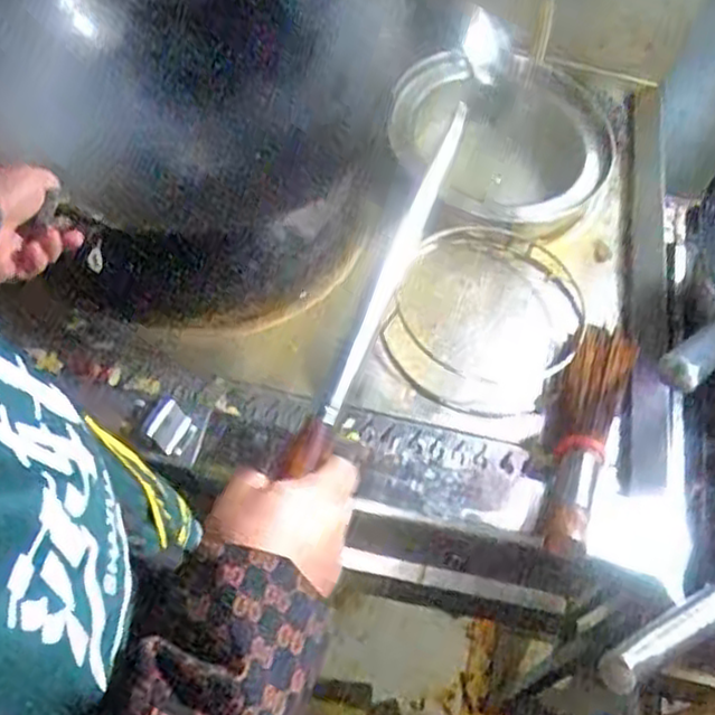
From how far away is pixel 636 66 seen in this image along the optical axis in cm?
113.6

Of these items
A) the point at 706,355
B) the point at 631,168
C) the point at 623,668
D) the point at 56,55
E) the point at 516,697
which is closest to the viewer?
the point at 623,668

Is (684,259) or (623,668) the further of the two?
(684,259)

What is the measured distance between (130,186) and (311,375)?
343mm

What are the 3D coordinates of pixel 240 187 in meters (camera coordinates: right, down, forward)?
(-0.142, -0.206, 1.000)

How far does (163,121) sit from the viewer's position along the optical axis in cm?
101.2

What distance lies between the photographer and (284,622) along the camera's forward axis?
1.398ft

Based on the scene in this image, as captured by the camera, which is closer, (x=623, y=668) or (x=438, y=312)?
(x=623, y=668)

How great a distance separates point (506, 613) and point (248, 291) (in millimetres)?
532

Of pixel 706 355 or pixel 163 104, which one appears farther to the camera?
pixel 163 104

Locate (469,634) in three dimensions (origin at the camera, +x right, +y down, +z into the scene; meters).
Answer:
(0.212, 0.526, 1.564)

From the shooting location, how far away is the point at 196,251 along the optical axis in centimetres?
101.7

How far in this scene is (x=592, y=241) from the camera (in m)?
1.094

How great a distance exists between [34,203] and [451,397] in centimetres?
48.0

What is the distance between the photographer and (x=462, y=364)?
0.966 metres

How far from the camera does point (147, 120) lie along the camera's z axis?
101.3cm

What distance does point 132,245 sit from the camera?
1.022 m

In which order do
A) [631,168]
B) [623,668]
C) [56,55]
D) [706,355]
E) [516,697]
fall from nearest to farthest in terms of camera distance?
[623,668]
[706,355]
[56,55]
[631,168]
[516,697]

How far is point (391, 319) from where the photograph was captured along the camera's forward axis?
95.0cm

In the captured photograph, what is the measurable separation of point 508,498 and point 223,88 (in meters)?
0.579

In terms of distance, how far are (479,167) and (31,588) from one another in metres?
0.851

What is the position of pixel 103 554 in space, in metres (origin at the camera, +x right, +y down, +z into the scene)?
(-0.118, 0.091, 0.387)

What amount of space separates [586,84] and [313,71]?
41.1 cm
